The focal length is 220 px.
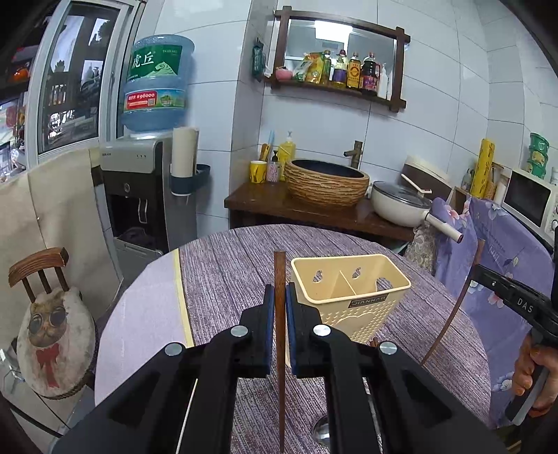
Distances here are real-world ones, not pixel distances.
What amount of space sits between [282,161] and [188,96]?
1.881 ft

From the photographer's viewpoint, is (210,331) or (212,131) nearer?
(210,331)

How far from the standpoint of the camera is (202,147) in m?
0.797

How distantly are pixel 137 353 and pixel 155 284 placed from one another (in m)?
0.157

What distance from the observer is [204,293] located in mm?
368

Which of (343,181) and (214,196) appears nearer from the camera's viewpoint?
(343,181)

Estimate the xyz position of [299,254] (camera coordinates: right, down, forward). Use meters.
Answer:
(0.049, 0.049, 0.529)

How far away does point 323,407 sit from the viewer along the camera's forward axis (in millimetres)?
211

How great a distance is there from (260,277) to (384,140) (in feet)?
3.425

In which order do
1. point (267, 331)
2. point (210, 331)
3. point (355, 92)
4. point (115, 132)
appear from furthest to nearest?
1. point (355, 92)
2. point (115, 132)
3. point (210, 331)
4. point (267, 331)

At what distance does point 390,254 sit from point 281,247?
0.330 meters

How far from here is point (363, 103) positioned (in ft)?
3.059

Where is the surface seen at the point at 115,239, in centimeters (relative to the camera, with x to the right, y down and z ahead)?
(-71.6, 2.0, 73.1)

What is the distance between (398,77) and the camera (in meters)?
0.783

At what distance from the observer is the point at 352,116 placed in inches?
38.53

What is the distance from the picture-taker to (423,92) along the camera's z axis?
0.810 meters

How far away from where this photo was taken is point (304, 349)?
0.070 meters

